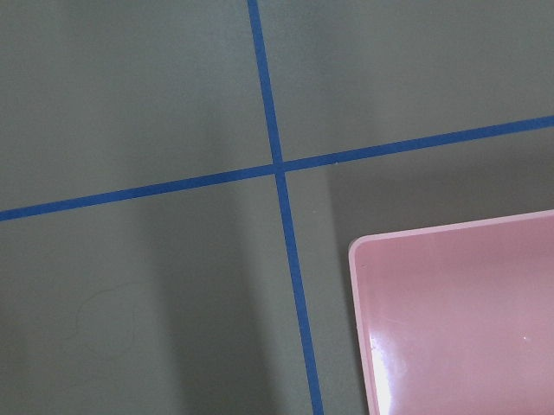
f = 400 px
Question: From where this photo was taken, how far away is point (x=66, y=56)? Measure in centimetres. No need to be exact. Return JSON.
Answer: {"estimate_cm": 41}

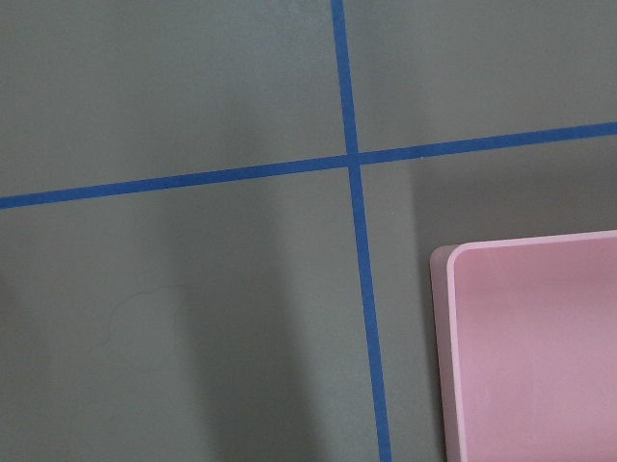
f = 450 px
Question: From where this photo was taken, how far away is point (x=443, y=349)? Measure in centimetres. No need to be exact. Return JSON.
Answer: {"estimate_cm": 33}

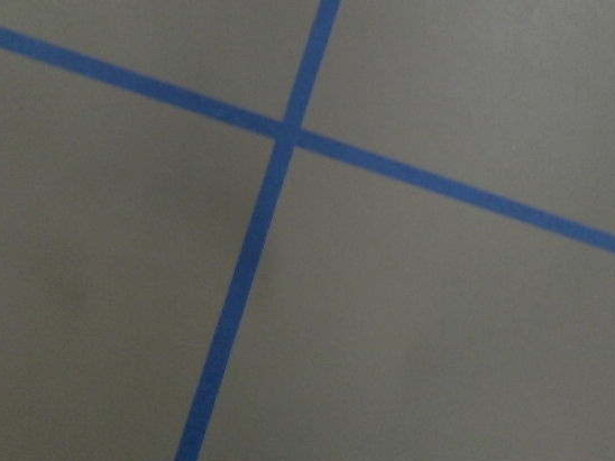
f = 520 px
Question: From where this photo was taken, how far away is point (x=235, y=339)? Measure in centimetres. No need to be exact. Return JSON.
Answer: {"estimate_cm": 25}

